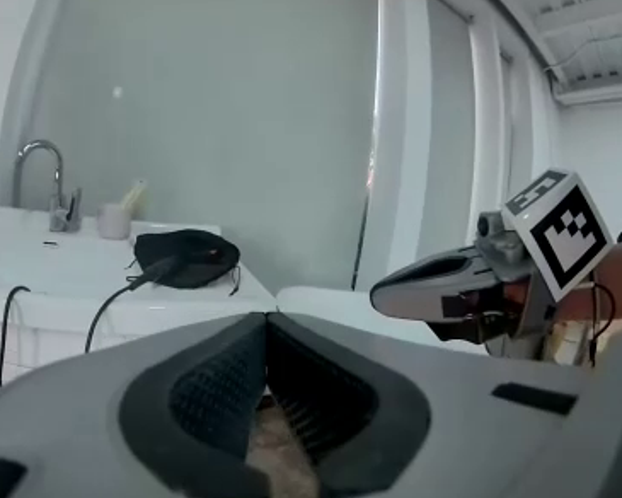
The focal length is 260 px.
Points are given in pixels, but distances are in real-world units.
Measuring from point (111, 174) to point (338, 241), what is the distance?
1.06m

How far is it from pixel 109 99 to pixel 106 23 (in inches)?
13.25

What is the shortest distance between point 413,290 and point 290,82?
3.609 feet

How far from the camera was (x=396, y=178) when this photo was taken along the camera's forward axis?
4.113ft

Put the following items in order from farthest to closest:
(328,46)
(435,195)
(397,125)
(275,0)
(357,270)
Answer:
(435,195)
(357,270)
(397,125)
(328,46)
(275,0)

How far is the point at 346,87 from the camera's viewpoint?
114.3 centimetres

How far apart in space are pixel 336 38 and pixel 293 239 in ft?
3.45

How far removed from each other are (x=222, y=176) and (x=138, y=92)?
0.47 meters

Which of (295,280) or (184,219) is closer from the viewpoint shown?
(184,219)

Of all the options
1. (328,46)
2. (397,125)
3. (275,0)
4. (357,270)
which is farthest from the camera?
(357,270)

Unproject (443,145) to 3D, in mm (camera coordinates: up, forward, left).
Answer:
(655, 1607, -928)

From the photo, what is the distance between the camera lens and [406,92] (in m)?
1.15

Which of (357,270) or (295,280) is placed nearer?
(295,280)

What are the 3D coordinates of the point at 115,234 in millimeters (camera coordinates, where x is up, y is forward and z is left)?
(17, 605, 550)

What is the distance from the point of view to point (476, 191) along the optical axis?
1.87 m

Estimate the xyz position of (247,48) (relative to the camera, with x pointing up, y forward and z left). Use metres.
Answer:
(0.842, 0.851, 0.243)

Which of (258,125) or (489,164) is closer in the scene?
(258,125)

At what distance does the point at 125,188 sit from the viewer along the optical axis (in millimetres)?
771

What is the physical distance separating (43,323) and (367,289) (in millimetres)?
1344

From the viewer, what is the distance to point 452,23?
149.8 centimetres

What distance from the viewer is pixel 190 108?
0.81m

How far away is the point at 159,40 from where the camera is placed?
2.181 feet

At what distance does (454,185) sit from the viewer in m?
1.74
